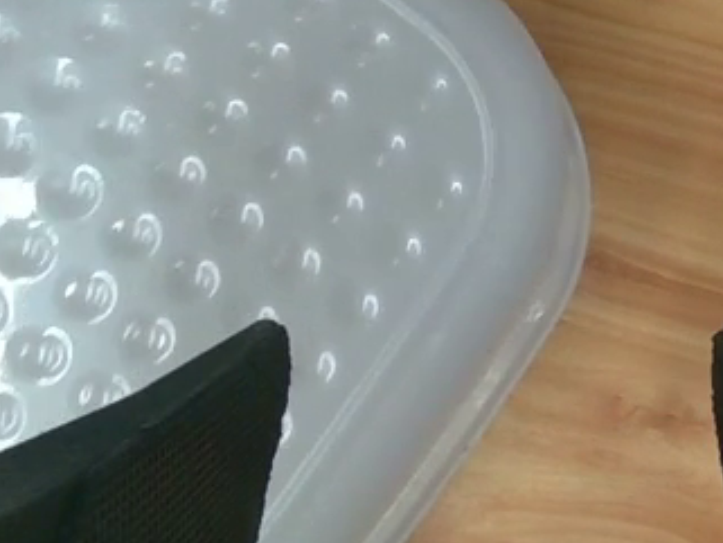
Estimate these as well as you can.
<question>The point at (352, 456) or the point at (566, 528): which one is nearer the camera? Return JSON.</question>
<answer>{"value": "point at (352, 456)"}</answer>
<question>How far does the camera sit from the point at (127, 494)? I need it in centimetres. Return JSON.</question>
<answer>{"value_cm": 9.8}</answer>
<question>Identify whichever of the point at (354, 86) and the point at (674, 77) lies farther from the camera. Return JSON.</question>
<answer>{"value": "point at (674, 77)"}</answer>
<question>distance camera the point at (643, 149)
I need it in centimetres. Return JSON.</question>
<answer>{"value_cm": 38.3}</answer>
<question>What depth would a depth sensor at the camera report for the point at (541, 499)? I need it in centimetres. Return JSON.</question>
<answer>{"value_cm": 39.1}</answer>
